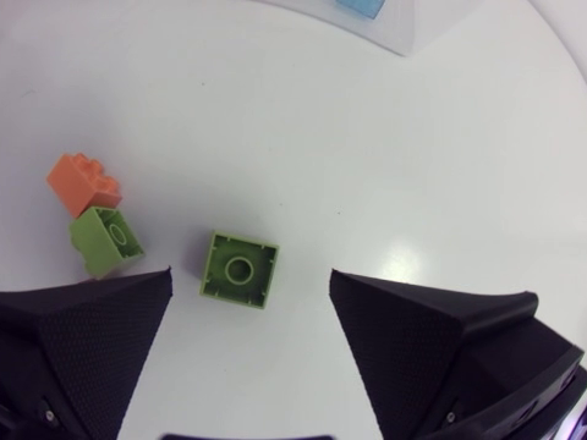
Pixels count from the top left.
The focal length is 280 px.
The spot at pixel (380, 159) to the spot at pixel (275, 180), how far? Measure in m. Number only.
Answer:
0.066
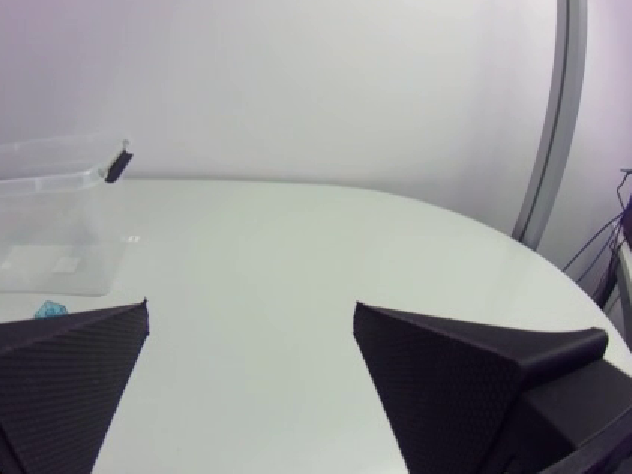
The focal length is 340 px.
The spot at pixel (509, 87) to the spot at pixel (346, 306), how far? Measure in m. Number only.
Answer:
0.719
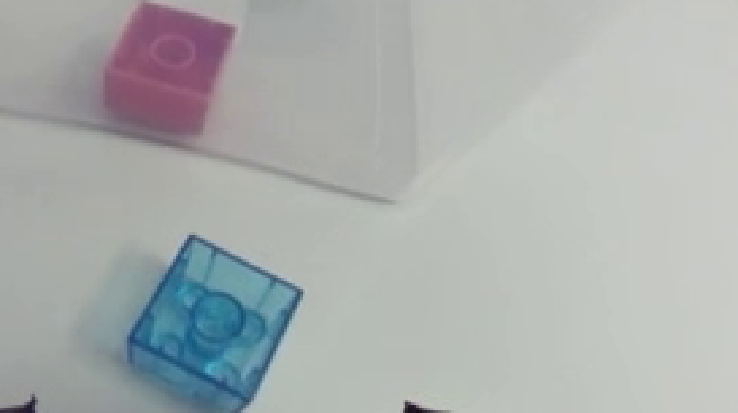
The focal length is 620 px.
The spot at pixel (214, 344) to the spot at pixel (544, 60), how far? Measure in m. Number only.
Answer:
0.102
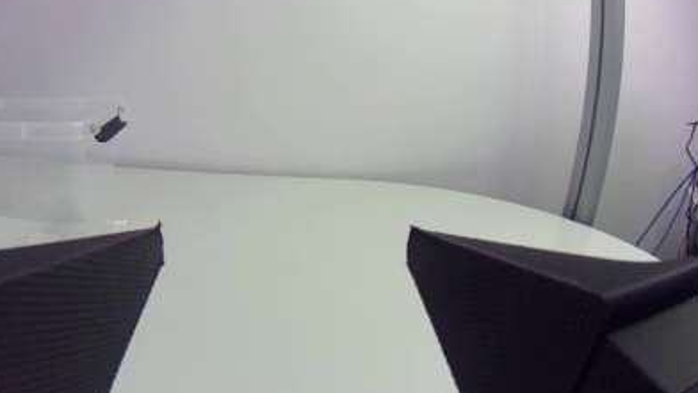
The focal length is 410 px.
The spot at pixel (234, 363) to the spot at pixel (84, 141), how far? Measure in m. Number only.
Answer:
0.251
